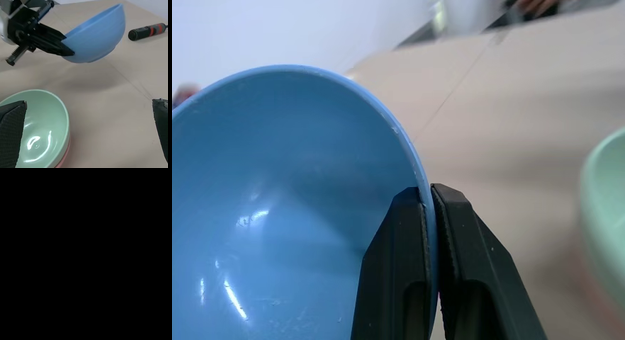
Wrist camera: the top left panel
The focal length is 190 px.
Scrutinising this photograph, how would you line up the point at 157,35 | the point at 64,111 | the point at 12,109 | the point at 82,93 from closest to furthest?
1. the point at 12,109
2. the point at 64,111
3. the point at 82,93
4. the point at 157,35

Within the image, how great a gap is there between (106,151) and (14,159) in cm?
25.3

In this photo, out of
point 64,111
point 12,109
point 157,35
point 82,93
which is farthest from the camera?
point 157,35

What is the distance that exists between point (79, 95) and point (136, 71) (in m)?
0.178

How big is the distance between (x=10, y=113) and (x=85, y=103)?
12.33 inches

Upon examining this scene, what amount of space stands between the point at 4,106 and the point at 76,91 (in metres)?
0.324

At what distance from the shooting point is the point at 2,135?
6.7 centimetres

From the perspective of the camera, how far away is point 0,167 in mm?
65

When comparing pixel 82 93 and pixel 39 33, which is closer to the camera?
pixel 39 33

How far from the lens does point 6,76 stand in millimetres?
422

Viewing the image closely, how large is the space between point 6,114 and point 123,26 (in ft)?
0.930

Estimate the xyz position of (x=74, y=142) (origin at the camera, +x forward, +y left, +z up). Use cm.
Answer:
(31.6, 1.6, -10.1)

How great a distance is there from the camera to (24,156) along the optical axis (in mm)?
273

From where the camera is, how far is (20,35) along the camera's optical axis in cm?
28.6

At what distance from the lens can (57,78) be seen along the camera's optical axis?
43.3 cm

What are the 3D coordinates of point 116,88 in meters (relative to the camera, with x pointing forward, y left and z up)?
(0.433, -0.074, -0.010)

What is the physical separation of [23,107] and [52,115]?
21.2 cm

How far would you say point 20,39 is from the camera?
29.4 centimetres

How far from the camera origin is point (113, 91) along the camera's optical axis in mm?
424

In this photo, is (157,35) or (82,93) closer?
(82,93)

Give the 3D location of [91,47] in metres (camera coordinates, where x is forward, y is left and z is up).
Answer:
(0.302, -0.013, 0.060)

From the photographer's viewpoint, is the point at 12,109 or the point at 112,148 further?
the point at 112,148

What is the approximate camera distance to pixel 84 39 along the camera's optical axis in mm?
293
